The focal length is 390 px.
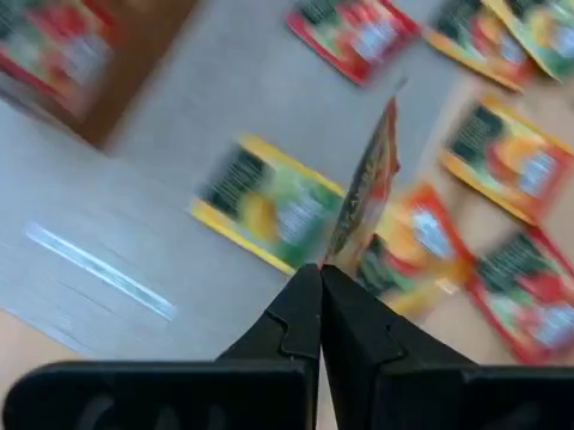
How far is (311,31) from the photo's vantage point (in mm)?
274

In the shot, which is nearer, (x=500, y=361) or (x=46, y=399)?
(x=46, y=399)

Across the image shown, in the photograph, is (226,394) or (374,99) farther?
(374,99)

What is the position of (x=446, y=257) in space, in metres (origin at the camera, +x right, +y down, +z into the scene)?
(0.101, 0.027, 0.243)

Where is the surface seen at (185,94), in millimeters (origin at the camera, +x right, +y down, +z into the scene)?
(-68, -82, 264)

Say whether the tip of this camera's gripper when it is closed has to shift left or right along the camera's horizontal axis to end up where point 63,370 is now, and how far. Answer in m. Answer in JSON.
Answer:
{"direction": "left", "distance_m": 0.031}

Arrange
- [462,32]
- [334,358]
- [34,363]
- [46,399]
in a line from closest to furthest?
[46,399]
[334,358]
[34,363]
[462,32]

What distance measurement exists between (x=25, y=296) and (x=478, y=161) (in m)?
0.300

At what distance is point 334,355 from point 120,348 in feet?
0.625

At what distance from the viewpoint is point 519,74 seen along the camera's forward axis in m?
0.268

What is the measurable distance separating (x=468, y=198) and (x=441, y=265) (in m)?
0.049

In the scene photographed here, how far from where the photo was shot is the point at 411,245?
0.798 ft

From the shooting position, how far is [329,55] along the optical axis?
0.887ft

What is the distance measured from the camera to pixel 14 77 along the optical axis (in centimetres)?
19.8

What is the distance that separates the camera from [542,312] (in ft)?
0.784

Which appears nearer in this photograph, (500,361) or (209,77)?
(500,361)

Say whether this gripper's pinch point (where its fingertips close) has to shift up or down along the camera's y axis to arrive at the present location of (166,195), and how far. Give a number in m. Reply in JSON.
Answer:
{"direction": "up", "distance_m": 0.033}

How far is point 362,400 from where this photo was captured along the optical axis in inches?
2.61

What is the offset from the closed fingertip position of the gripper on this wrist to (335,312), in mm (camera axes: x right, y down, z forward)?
(-1, 1, -28)

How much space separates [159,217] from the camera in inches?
9.72

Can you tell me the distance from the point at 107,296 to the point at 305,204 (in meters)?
0.135

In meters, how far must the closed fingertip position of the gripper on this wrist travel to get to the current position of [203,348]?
0.150

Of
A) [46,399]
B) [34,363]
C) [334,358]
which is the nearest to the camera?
[46,399]

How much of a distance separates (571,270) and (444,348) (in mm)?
239

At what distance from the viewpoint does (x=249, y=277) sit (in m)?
0.241

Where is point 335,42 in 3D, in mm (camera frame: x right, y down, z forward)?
(34, -122, 273)

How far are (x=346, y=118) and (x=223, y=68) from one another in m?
0.092
